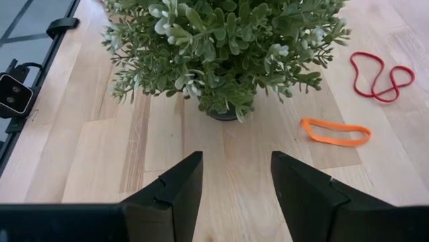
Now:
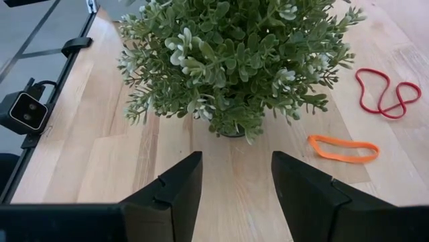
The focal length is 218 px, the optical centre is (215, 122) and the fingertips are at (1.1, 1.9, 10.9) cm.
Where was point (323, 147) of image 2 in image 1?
[316, 131]
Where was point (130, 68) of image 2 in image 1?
[115, 42]
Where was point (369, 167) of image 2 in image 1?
[360, 150]
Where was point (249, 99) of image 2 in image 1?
[241, 78]
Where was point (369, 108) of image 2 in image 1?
[363, 92]
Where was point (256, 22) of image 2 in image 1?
out of view
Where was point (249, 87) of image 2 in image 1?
[241, 63]
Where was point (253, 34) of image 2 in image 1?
[244, 4]
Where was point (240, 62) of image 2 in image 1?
[230, 33]
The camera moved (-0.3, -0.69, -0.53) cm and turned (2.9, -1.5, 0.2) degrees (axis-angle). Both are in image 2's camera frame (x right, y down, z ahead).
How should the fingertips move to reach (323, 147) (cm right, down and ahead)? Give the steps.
Match in image 1: (316, 131)
Lens distortion: small
Corrected for the turn = (316, 131) rotated by (-2.9, 1.5, -0.2) degrees = (323, 142)
Parallax in y = 142 - 147 = -5 px, too small to triangulate
Estimated depth ≈ 24.6 cm
Right of the camera = (x - centre x) · depth / focal length = (323 - 215) · 24.6 / 218 = 12.2 cm
Down from the camera = (y - centre y) · depth / focal length = (147 - 122) · 24.6 / 218 = 2.8 cm
Offset = (right, down, depth) - fingertips = (12.2, 2.8, 24.6) - (1.1, 1.9, 10.9) = (11.1, 0.9, 13.7) cm
Would closing now pinch that exact spot? no
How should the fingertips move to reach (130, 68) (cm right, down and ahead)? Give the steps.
Match in image 1: (115, 42)
Lens distortion: small
Corrected for the turn = (115, 42) rotated by (-2.9, 1.5, -0.2) degrees = (123, 55)
Parallax in y = 55 - 68 = -13 px
Pixels from centre = 55 - 122 = -67 px
Depth = (focal length · move down - pixels from centre · move ahead) / parallax = (218 · (-0.69) - (-67) · (-0.53)) / (-13) = (-150.42 - 35.51) / (-13) = -185.93 / (-13) = 14.3 cm
Right of the camera = (x - centre x) · depth / focal length = (130 - 215) · 14.3 / 218 = -5.6 cm
Down from the camera = (y - centre y) · depth / focal length = (68 - 122) · 14.3 / 218 = -3.5 cm
Offset = (right, down, depth) - fingertips = (-5.6, -3.5, 14.3) - (1.1, 1.9, 10.9) = (-6.7, -5.4, 3.4) cm
Would closing now pinch that exact spot? no
